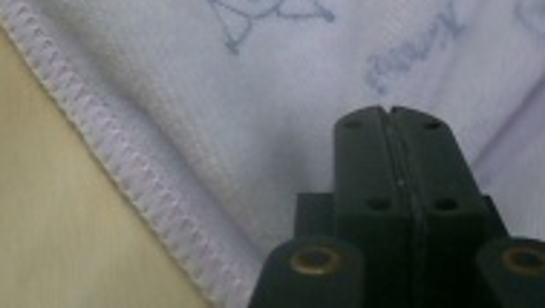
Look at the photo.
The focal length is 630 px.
What's the camera's distance to the spot at pixel (440, 295)? Answer in m. Roughly is fine. Answer in JSON.
=> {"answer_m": 0.08}
Compute the depth of the spot at pixel (171, 39) in camera coordinates. Answer in m. Roughly is fine. Answer in JSON.
=> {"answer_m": 0.13}
How far away from the viewer does the spot at pixel (255, 87) sit? Answer in m. Roughly is fine. Answer in JSON.
=> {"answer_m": 0.12}
The spot at pixel (255, 87) to the spot at pixel (206, 76), how far? Answer in m. Roughly is fine. Answer in JSON.
=> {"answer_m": 0.01}
